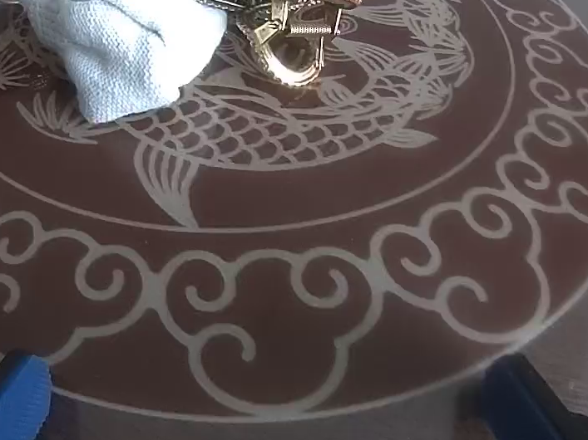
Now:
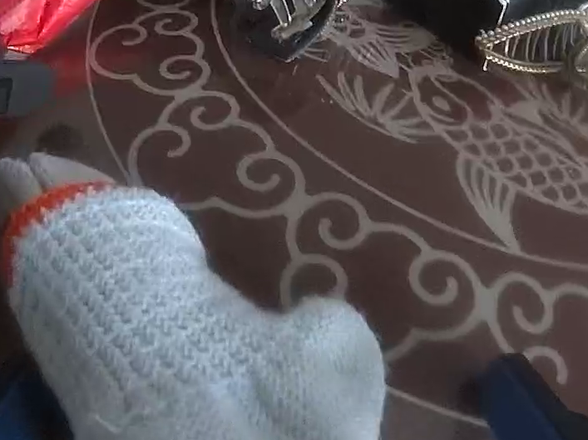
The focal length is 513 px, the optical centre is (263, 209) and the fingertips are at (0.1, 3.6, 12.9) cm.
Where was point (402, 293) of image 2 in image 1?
[70, 295]
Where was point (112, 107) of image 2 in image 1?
out of view
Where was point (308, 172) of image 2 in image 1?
out of view
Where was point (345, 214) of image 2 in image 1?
[22, 230]
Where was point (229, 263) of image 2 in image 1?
out of view
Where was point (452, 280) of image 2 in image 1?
[119, 272]
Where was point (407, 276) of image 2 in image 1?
[73, 277]
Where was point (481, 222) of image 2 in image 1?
[156, 206]
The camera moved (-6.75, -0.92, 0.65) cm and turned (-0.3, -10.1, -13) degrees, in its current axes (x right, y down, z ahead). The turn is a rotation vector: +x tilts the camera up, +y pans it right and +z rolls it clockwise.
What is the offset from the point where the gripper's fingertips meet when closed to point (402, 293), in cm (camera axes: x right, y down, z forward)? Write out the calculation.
Same point in image 1: (70, 295)
Lens distortion: large, but it has little effect on this depth
Without the rotation = (70, 295) rotated by (0.3, 10.1, 13) degrees = (154, 255)
Disparity in x = 154 − 402 = -248 px
Pixels from centre = 154 − 263 = -109 px
Depth = (focal length × move right − pixels from centre × move ahead) ÷ disparity = (513 × (-6.75) − (-109) × 0.65) ÷ (-248) = (-3462.75 − (-70.85)) ÷ (-248) = -3391.9 ÷ (-248) = 13.7 cm
Right of the camera ≈ 3.9 cm
Down from the camera ≈ 2.3 cm
From the fingertips = (right, down, depth) − fingertips = (3.9, 2.3, 13.7) − (0.1, 3.6, 12.9) = (3.8, -1.3, 0.8) cm
Is that point where the fingertips would close? maybe
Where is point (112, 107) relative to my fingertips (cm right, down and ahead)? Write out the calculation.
Same point in image 1: out of view, so can't triangulate
Depth by eye ≈ 16.8 cm
Right of the camera ≈ -5.2 cm
Down from the camera ≈ -3.5 cm
From the fingertips = (right, down, depth) − fingertips = (-5.2, -3.5, 16.8) − (0.1, 3.6, 12.9) = (-5.3, -7.1, 3.9) cm
Is that point where the fingertips would close? no
